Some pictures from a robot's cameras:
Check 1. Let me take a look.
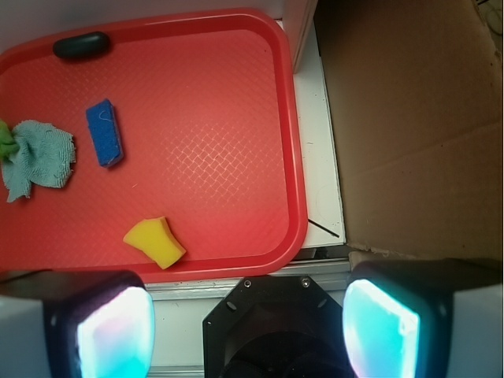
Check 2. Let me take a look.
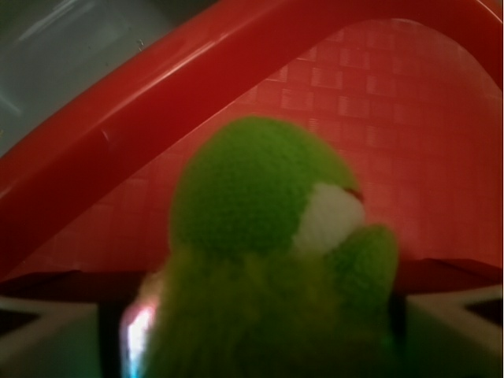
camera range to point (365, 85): 3.3 inches.
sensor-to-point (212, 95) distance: 3.0 inches.
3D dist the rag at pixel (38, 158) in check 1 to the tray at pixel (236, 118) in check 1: 9.3 inches.
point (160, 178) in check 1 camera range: 11.6 inches.
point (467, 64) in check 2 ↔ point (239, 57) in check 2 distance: 3.3 inches.
